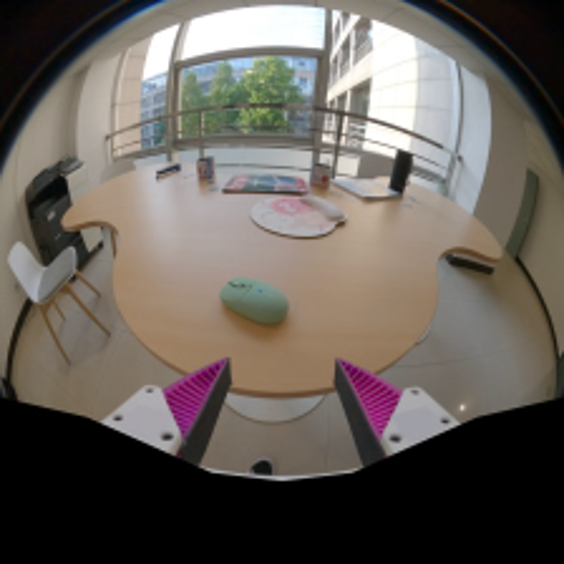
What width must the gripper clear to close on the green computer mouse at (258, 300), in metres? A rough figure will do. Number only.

0.05

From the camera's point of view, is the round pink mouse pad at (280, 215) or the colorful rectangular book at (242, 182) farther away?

colorful rectangular book

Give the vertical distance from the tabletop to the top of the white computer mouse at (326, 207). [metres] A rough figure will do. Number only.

0.02

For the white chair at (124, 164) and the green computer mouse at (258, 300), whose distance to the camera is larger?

white chair

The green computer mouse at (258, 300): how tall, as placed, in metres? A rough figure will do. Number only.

0.03

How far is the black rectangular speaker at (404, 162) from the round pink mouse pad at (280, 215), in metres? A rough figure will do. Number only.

0.70

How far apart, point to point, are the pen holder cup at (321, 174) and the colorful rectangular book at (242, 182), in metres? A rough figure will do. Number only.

0.28

